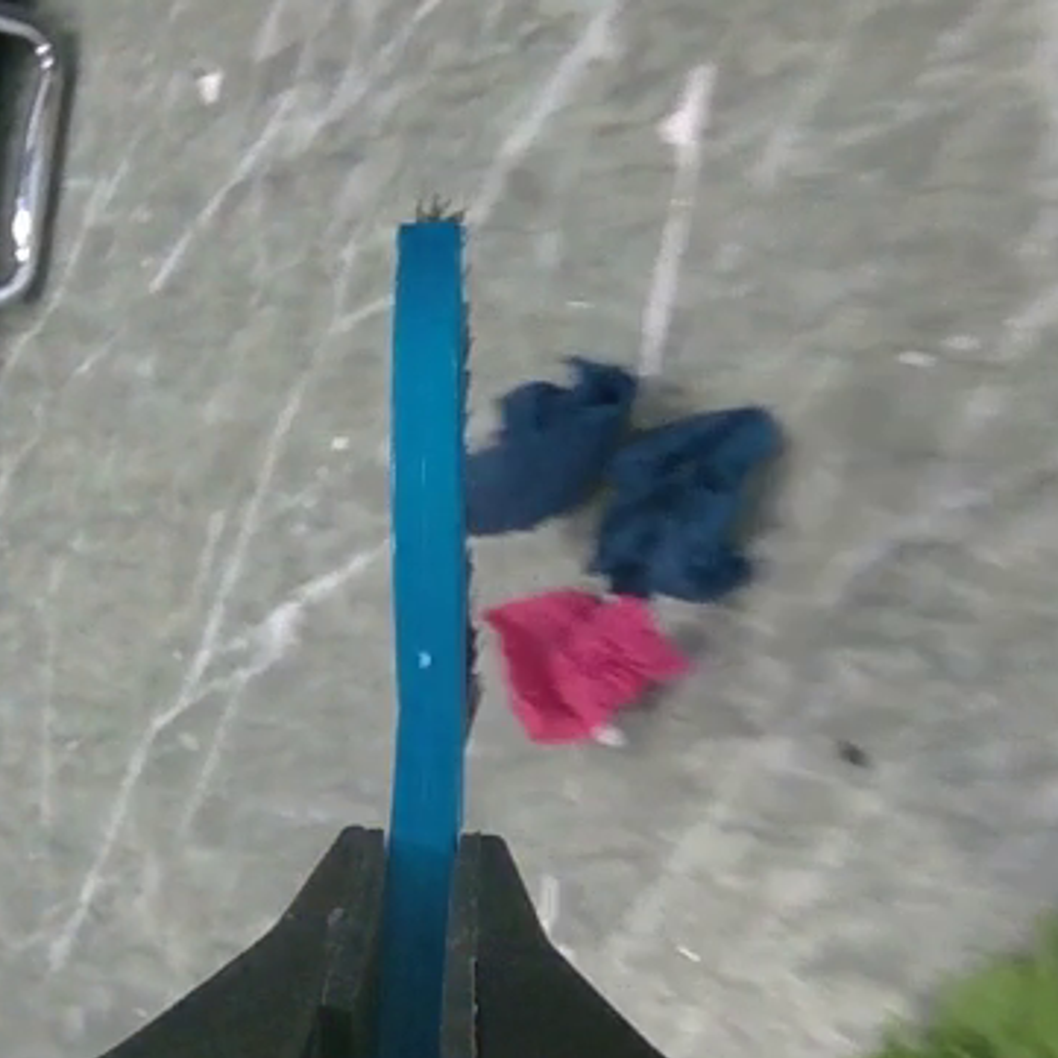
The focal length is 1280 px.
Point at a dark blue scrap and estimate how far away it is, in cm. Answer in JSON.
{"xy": [534, 470], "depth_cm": 32.7}
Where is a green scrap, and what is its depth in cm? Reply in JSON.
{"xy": [1000, 1033], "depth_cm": 28.6}
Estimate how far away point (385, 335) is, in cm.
38.4
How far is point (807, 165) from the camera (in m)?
0.313
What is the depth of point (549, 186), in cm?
35.3
